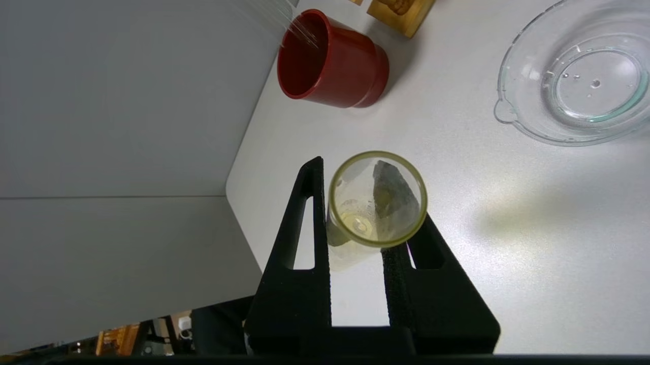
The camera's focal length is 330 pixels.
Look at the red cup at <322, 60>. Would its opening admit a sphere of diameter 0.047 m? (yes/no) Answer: yes
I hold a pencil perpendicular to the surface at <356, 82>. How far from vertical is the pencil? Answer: about 85 deg
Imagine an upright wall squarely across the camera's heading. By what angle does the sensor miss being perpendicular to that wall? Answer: about 49 deg
